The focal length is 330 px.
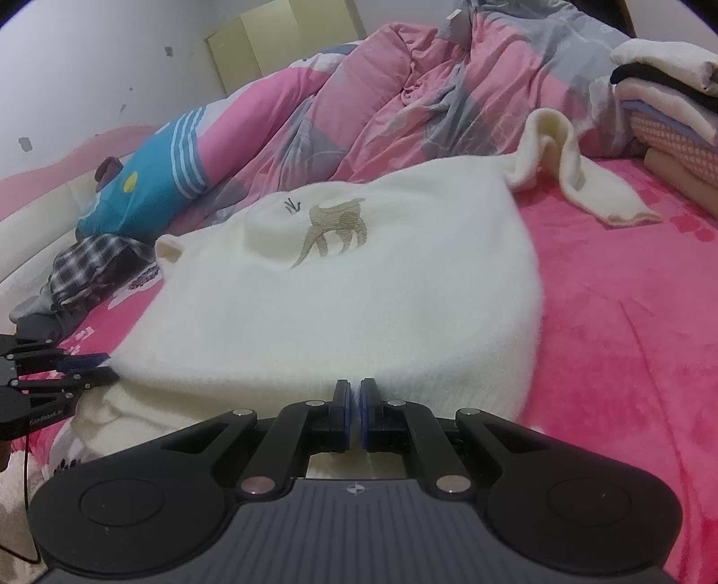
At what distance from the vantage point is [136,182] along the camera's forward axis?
662mm

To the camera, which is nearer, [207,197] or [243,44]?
[207,197]

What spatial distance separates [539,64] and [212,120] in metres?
0.704

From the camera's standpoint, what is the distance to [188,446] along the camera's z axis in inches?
2.67

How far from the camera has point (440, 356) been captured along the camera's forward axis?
0.139 m

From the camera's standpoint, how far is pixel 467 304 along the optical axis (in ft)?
0.528

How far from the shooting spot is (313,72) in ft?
2.125

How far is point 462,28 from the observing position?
18.91 inches

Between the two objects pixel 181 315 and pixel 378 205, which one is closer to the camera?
pixel 181 315

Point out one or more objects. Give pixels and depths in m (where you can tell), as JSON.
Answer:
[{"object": "tan animal motif", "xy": [335, 226], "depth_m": 0.365}, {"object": "blue striped garment", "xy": [148, 179], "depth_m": 0.655}, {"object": "plush pink bedspread", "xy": [628, 314], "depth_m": 0.154}, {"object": "dark checked cloth", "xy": [90, 265], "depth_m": 0.617}, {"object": "rumpled pink-and-grey quilt", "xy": [404, 90], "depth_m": 0.620}, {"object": "fuzzy cream-white sweater", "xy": [340, 287]}]

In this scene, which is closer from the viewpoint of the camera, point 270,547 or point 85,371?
point 270,547

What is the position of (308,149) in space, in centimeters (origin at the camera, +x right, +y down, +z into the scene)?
(-9.7, -31.8, 61.7)

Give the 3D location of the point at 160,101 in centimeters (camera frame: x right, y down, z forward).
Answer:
(-111.2, -117.2, 140.1)

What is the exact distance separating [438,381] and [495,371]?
0.079 feet

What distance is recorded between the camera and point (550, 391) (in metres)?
0.137

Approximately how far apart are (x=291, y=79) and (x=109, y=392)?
73.6 centimetres

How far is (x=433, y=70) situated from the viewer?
57.0 centimetres

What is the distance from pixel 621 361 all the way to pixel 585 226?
18.3 centimetres
